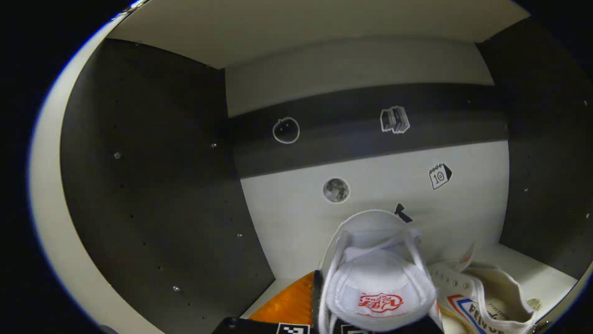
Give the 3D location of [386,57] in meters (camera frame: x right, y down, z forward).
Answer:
(0.128, -0.201, 0.243)

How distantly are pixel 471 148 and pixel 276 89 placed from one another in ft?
1.078

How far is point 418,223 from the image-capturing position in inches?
10.10

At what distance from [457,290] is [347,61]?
0.369 meters

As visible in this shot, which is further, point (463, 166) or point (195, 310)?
point (463, 166)

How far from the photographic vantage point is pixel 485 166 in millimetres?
213

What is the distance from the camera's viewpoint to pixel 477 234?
0.224 m

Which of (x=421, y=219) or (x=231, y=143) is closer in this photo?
(x=421, y=219)

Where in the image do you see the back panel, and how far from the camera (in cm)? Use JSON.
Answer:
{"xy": [370, 189], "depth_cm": 27.3}

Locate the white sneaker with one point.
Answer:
(378, 270)

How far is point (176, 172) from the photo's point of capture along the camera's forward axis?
0.655ft

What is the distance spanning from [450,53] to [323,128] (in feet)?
0.918

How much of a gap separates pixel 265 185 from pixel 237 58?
258 mm

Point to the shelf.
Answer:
(547, 279)

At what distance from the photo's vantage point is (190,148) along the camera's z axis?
22.9cm

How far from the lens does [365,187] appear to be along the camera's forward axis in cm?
27.5

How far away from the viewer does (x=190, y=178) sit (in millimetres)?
220

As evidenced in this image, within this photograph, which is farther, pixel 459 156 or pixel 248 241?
pixel 248 241

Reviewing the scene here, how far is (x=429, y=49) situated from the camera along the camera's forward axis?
0.218 meters

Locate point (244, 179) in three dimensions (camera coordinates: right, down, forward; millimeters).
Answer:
(-89, 23, 329)
